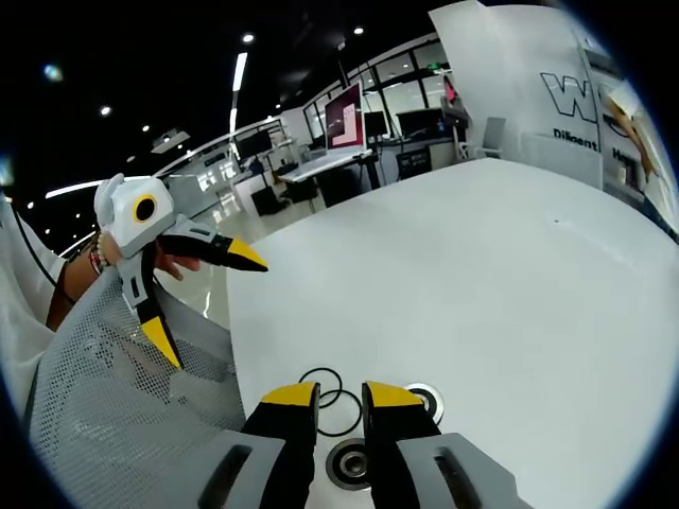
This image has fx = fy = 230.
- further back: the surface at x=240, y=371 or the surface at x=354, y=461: surface at x=240, y=371
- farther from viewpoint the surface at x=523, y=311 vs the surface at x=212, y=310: surface at x=212, y=310
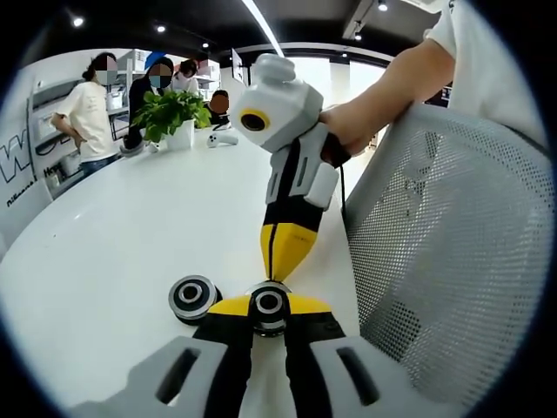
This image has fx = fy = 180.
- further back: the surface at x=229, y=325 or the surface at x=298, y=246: surface at x=298, y=246
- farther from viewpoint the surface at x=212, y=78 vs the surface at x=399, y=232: surface at x=212, y=78
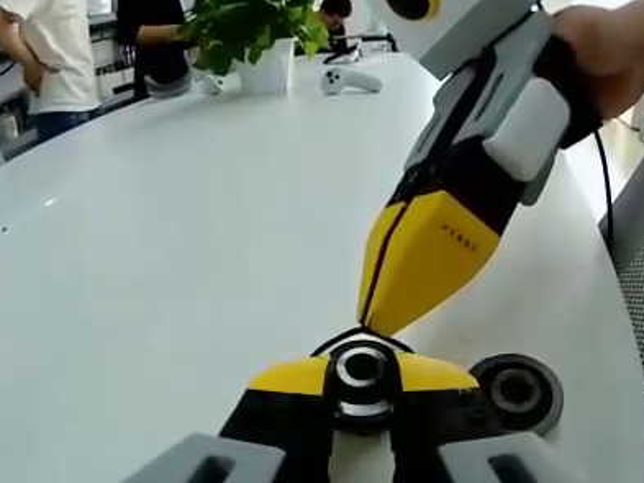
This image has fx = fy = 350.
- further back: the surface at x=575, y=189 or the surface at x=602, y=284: surface at x=575, y=189
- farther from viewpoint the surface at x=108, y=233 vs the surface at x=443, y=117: surface at x=108, y=233
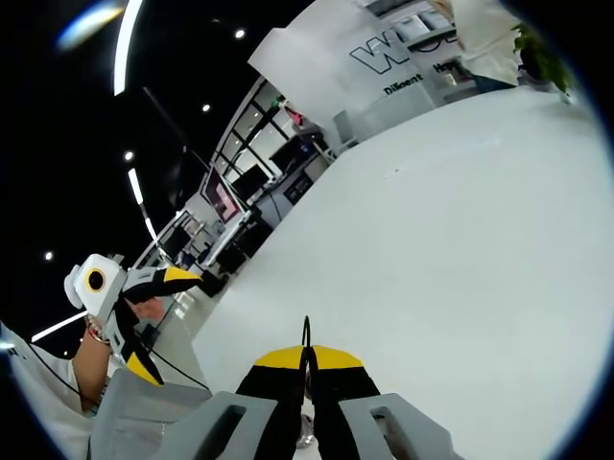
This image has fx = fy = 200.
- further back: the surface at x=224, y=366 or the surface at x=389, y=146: surface at x=389, y=146
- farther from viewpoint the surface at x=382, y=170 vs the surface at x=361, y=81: surface at x=361, y=81
